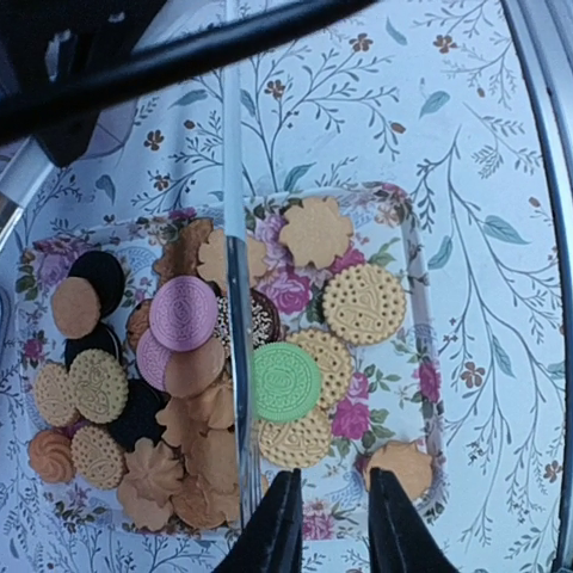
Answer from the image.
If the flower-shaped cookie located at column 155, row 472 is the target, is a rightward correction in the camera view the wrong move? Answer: yes
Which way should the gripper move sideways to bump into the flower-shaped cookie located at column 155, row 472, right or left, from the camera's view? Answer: left
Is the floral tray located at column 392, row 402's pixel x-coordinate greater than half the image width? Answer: yes
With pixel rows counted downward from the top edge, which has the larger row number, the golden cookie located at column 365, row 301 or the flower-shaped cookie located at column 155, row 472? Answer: the flower-shaped cookie
